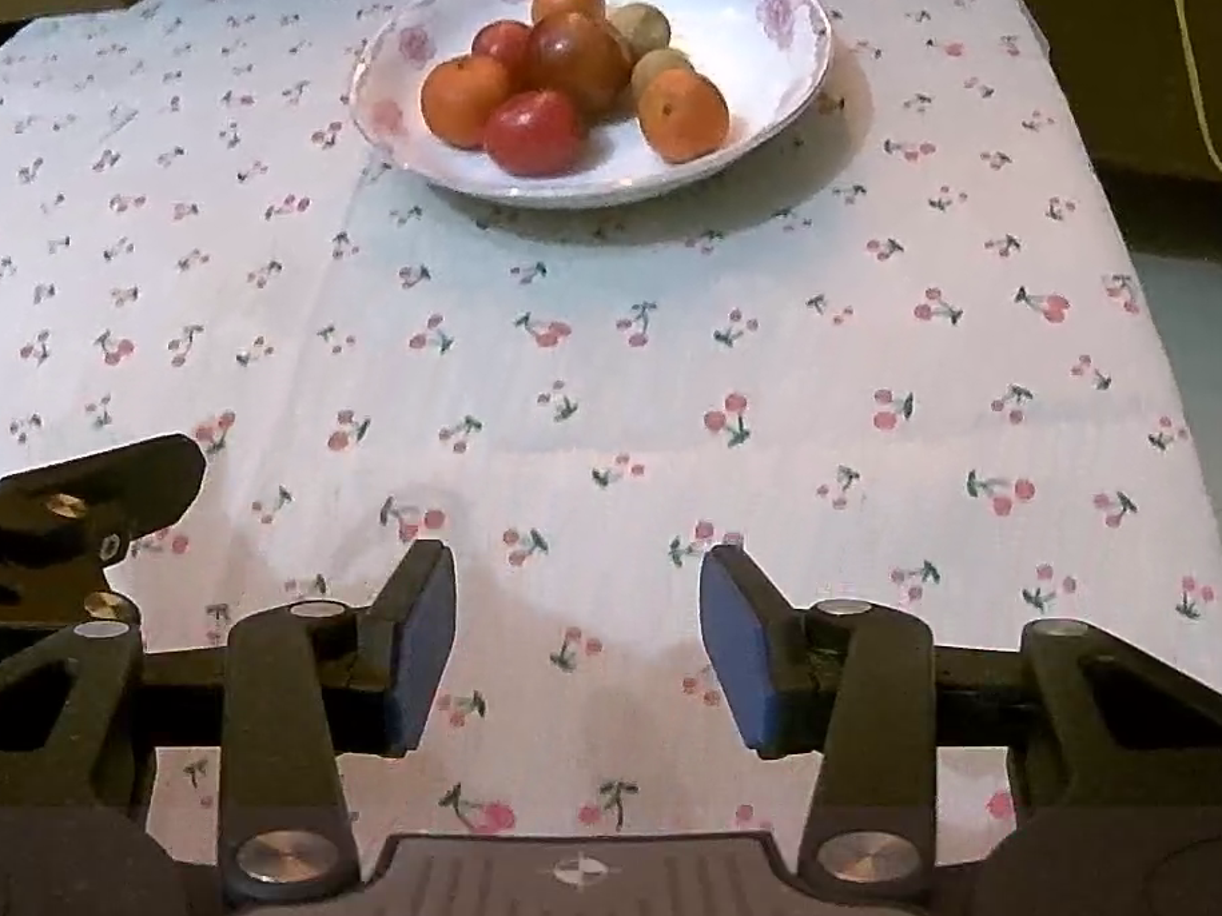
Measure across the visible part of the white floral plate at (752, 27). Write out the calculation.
Physical span: about 17.9 cm
Edges: (350, 98), (831, 46)
Apparent span = sqrt((831 - 350)^2 + (98 - 46)^2) = 484 px
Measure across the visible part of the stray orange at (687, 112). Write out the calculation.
Physical span: about 3.0 cm
Edges: (640, 128), (724, 100)
Apparent span = sqrt((724 - 640)^2 + (128 - 100)^2) = 89 px
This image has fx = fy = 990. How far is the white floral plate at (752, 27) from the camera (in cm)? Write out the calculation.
Depth = focal length * physical span / apparent span = 990 * 17.9 / 484 = 36.6 cm
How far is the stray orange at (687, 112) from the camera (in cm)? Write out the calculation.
Depth = focal length * physical span / apparent span = 990 * 3.0 / 89 = 33.4 cm
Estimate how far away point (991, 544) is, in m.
0.233
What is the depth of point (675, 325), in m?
0.302
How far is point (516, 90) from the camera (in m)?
0.358
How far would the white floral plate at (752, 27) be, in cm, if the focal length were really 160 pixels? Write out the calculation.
Depth = focal length * physical span / apparent span = 160 * 17.9 / 484 = 5.9 cm
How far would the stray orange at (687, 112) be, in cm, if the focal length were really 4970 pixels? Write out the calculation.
Depth = focal length * physical span / apparent span = 4970 * 3.0 / 89 = 167.5 cm
